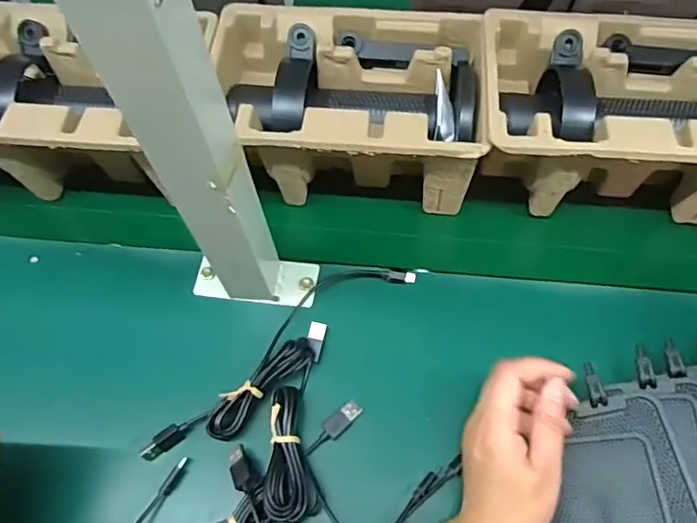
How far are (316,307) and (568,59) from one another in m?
0.288

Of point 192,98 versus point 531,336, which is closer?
point 192,98

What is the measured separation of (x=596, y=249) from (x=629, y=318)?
96 mm

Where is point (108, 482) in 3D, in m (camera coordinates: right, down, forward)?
(-0.182, 0.167, 0.429)

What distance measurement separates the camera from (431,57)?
0.450 metres

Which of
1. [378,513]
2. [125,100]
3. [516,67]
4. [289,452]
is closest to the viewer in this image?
[125,100]

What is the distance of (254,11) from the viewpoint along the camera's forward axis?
467mm

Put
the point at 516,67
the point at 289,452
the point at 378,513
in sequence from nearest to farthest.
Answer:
1. the point at 289,452
2. the point at 378,513
3. the point at 516,67

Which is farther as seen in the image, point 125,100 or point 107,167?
point 107,167

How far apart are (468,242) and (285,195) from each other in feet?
0.597

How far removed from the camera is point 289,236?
1.757 ft

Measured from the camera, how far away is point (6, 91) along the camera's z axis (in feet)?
1.505

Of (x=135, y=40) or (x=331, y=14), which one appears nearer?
(x=135, y=40)

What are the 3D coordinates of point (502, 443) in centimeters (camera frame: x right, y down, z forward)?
(9.1, 10.8, 32.6)

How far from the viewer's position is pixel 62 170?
0.517 meters

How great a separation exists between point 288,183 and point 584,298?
0.267 metres

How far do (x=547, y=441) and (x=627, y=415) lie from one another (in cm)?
9.6

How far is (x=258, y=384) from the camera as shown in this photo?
0.407 m

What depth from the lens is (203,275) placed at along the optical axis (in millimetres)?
470

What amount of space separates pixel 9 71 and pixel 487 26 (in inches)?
15.28

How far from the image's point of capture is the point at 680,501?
0.356 meters

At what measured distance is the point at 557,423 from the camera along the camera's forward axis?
0.338 m

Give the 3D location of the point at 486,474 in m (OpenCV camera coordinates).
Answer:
(0.082, 0.125, 0.325)
